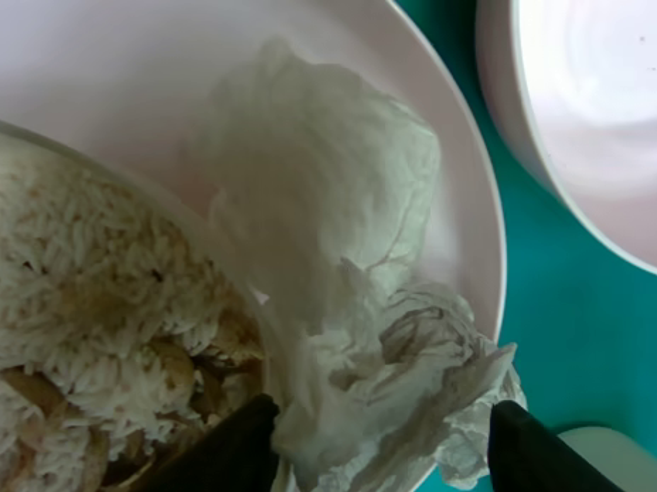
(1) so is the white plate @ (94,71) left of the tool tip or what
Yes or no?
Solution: Yes
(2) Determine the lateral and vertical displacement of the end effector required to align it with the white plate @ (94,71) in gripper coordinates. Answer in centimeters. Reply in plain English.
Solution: Aligning the claw with the white plate @ (94,71) in the tool frame takes 6.5 centimeters left and 6.4 centimeters up.
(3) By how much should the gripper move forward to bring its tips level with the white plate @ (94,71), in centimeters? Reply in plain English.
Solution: The approach depth from the fingertips to the white plate @ (94,71) is about 4.0 centimeters.
